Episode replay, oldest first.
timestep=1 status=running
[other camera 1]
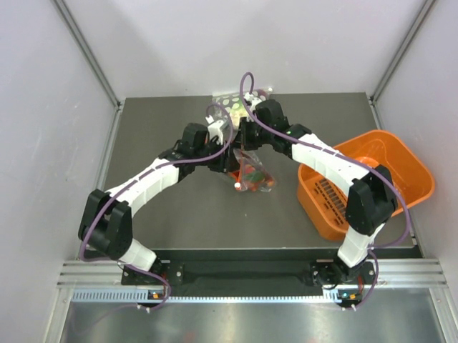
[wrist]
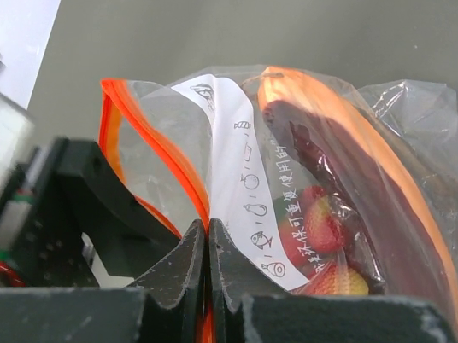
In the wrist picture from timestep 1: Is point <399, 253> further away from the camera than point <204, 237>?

Yes.

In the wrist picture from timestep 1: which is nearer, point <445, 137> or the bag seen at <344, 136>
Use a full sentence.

Looking at point <445, 137> and the bag seen at <344, 136>, what sits nearer the lens is the bag seen at <344, 136>.

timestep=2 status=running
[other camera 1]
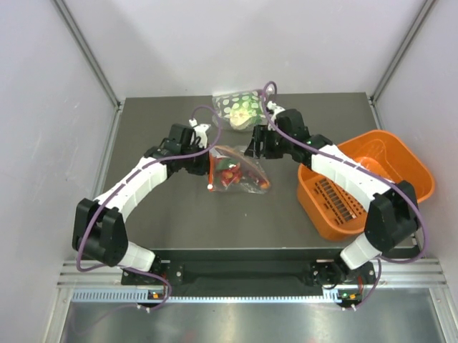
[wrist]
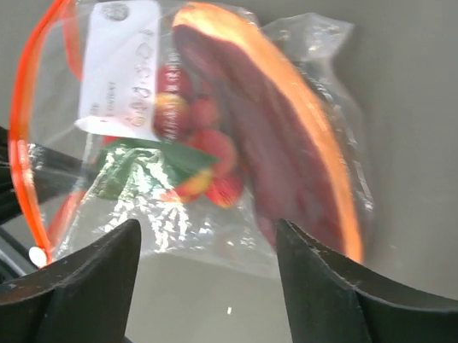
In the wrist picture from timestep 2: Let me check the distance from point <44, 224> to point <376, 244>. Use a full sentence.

The distance of point <44, 224> from point <376, 244> is about 25.1 cm.

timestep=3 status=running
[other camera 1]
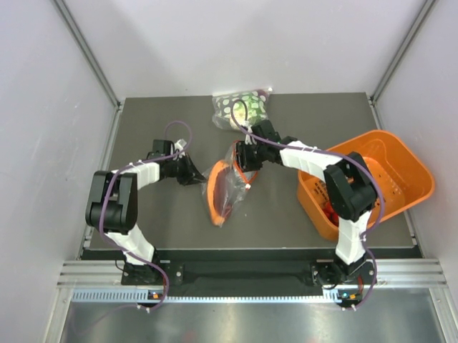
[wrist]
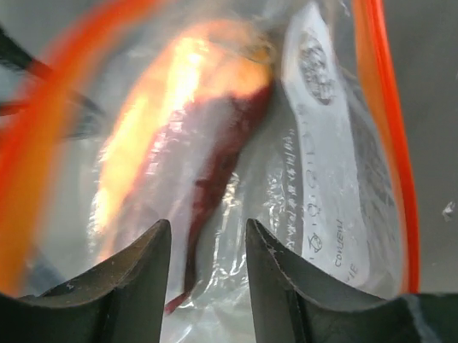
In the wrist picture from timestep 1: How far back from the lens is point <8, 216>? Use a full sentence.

Measured from the camera, point <8, 216> is 11.6 cm away.

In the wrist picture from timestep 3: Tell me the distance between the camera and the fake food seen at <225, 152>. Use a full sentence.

Judging by eye, the fake food seen at <225, 152> is 20.3 cm from the camera.

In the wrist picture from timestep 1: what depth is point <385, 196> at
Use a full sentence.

From where the picture was taken, point <385, 196> is about 22.4 cm away.

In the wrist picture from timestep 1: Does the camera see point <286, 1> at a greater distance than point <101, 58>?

No.

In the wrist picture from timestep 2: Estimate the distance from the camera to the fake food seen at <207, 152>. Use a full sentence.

The fake food seen at <207, 152> has a depth from the camera of 24.5 cm.

